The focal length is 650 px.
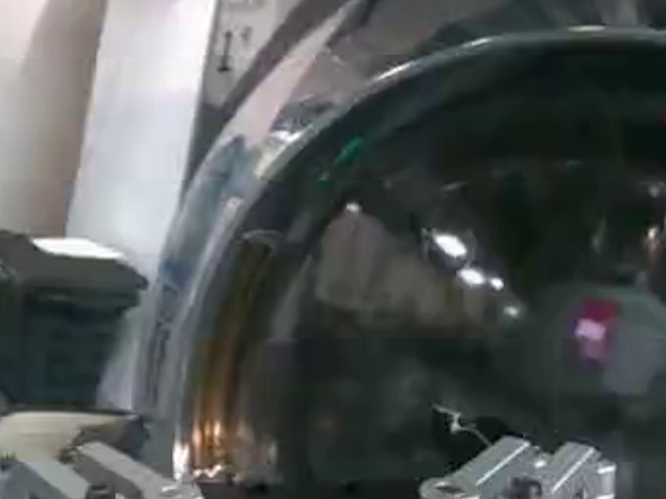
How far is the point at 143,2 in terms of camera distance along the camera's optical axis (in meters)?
1.876

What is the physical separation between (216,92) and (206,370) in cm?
20.1

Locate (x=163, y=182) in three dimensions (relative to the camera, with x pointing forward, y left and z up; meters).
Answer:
(1.795, 0.479, 0.187)

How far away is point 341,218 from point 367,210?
1.8 centimetres

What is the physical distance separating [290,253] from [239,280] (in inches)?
1.58

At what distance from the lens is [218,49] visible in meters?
0.478

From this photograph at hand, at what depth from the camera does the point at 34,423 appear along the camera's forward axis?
1.054 metres

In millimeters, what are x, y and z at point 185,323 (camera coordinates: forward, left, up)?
(409, 96, -48)

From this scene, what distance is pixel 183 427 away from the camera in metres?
0.418

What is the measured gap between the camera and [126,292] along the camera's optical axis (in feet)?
5.743

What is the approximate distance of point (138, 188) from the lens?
1.866 meters

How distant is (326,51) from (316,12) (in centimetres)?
4.9

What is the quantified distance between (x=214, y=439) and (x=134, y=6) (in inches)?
70.09

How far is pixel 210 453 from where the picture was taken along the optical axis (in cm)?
43.8

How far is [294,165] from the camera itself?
382 mm

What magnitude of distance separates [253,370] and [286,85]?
0.194 m

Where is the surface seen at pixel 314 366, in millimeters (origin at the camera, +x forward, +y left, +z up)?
(461, 14, -84)

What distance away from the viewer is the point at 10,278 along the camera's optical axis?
1.624m
